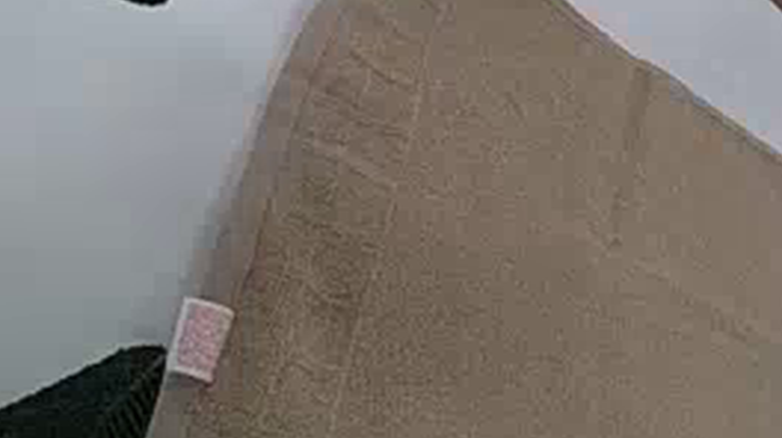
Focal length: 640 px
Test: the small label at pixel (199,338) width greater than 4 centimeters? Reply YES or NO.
NO
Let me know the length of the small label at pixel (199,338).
Approx. 2.6 centimeters
